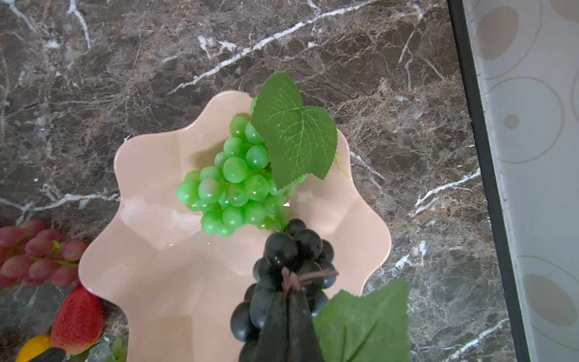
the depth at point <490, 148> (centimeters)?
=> Depth: 31.6 centimeters.
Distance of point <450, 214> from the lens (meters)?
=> Looks like 0.262 meters.
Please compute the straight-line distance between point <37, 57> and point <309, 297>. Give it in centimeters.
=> It comes to 36.5 centimeters.
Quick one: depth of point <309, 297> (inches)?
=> Roughly 4.1 inches from the viewpoint.
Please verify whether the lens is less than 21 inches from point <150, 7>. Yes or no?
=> Yes.
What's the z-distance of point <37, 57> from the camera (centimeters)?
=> Maybe 23.9 centimeters.
